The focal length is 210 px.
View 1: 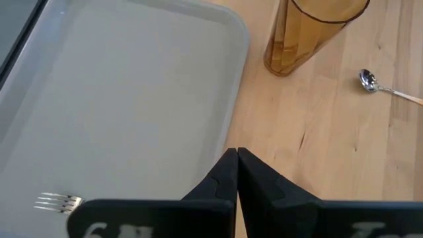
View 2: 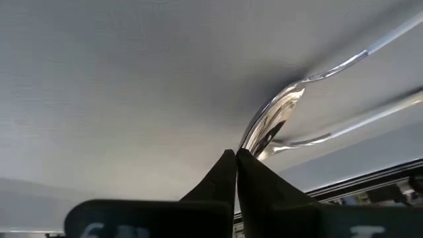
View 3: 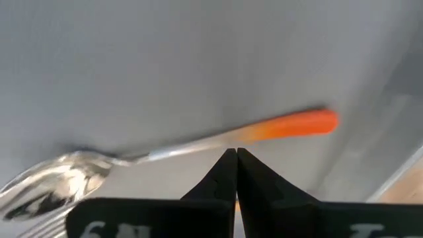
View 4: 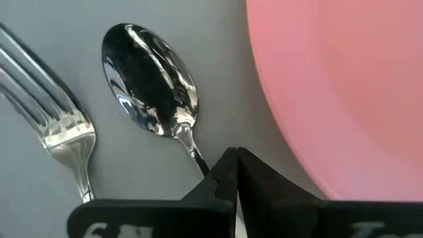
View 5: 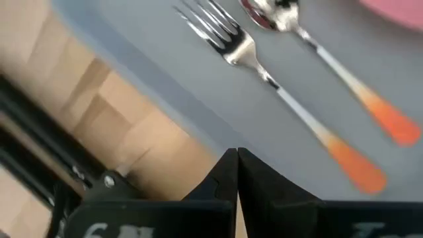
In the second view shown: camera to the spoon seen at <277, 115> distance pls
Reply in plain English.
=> It's 118 mm away.
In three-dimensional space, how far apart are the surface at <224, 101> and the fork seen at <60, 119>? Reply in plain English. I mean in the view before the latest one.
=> Best guess: 78 mm.
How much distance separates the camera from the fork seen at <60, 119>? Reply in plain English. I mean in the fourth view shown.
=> Close to 98 mm.
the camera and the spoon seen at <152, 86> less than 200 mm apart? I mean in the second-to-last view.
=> yep
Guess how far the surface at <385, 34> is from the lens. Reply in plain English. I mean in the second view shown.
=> 85 mm, roughly.
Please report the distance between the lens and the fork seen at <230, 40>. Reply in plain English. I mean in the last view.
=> The camera is 167 mm from the fork seen at <230, 40>.
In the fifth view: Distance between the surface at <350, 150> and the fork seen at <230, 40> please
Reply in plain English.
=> ~129 mm
